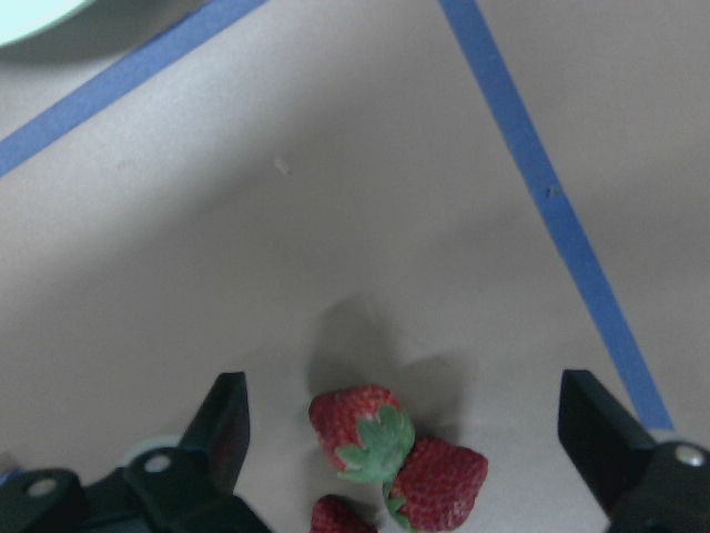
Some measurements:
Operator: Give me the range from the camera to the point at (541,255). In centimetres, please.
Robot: Roughly 17.5 cm.
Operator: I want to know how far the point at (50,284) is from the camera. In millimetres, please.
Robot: The depth is 192 mm.
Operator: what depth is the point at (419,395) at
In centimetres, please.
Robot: It's roughly 19.2 cm from the lens.
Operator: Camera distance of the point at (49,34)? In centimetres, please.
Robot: Around 16.7 cm.
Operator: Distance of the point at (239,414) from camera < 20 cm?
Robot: Yes.
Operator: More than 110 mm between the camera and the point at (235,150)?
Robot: Yes.
